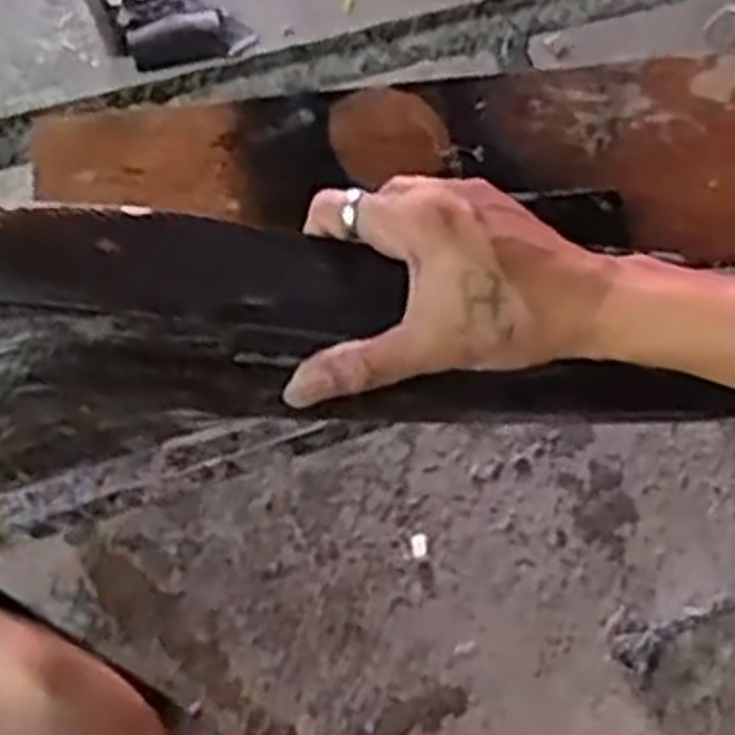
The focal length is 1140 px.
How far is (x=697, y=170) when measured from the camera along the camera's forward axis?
2.035ft

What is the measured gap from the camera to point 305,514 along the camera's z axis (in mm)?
1161

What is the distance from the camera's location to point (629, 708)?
3.523 feet

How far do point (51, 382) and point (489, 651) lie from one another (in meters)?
0.742

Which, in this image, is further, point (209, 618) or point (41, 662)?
point (209, 618)

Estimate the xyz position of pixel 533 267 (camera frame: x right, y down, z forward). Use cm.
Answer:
(6.8, -4.1, 46.4)

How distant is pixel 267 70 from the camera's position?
0.686m

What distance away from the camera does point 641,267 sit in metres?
0.476

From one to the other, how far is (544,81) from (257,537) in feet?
2.118

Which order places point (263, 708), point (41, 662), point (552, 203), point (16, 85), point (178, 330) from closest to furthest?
1. point (41, 662)
2. point (178, 330)
3. point (552, 203)
4. point (263, 708)
5. point (16, 85)

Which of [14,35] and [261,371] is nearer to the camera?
[261,371]

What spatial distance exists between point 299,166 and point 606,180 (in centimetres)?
17.1

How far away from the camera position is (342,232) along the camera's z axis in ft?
1.591

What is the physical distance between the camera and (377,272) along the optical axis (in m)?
0.487

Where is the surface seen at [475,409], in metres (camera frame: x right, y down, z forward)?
(0.050, 0.019, 0.524)

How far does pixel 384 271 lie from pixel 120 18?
1.068 m

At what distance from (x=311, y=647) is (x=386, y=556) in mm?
113

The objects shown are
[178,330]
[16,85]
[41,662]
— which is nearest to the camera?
[41,662]

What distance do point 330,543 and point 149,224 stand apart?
0.728 meters

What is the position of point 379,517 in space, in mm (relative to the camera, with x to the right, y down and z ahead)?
(12, 151, 1157)

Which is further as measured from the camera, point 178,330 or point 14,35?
point 14,35

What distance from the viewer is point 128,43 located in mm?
1421

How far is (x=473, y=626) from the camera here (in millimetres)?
1101
